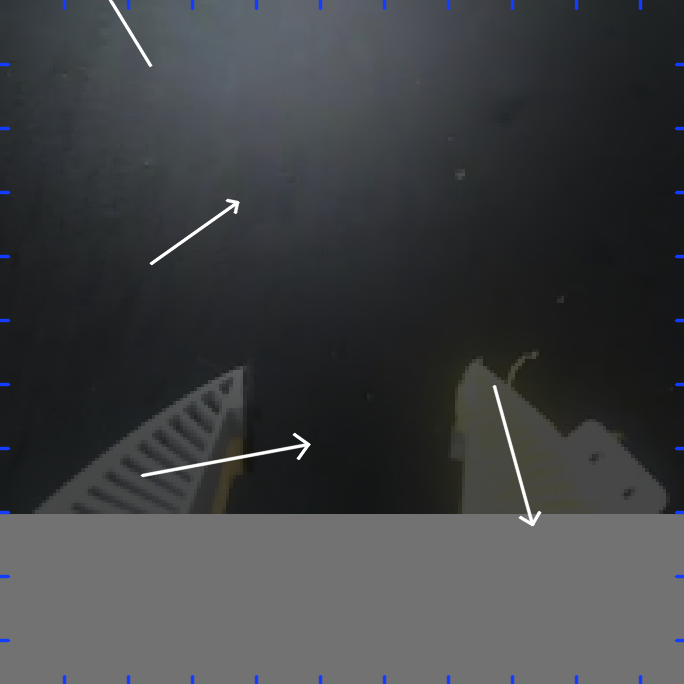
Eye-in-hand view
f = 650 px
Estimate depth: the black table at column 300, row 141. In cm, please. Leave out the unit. 26.7
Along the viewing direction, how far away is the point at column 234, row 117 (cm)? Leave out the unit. 27.0
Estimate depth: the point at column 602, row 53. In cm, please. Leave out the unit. 32.8
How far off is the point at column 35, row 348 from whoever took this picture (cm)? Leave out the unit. 19.7
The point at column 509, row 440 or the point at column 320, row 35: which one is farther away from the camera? point at column 320, row 35
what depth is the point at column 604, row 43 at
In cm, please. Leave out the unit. 33.3
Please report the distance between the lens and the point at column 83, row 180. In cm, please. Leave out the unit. 23.9
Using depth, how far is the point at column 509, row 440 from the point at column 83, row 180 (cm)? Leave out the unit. 19.5
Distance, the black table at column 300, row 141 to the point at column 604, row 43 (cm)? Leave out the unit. 17.1
